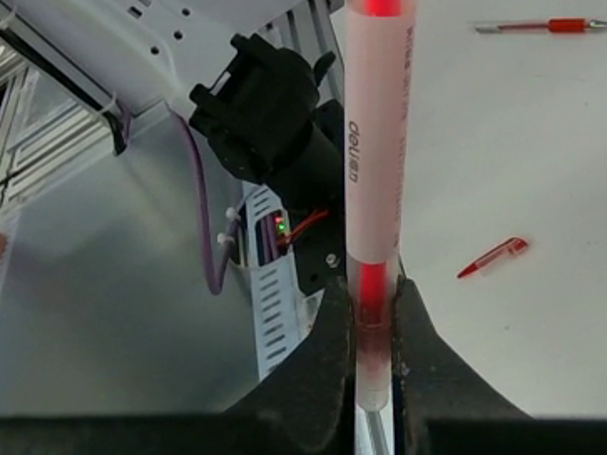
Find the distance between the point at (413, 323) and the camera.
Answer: 4.6 inches
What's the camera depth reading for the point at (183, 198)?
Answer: 27.0 inches
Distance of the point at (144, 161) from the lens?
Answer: 30.4 inches
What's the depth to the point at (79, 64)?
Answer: 31.0 inches
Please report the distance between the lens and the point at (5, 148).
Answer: 40.9 inches
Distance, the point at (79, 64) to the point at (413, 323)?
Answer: 29.8 inches
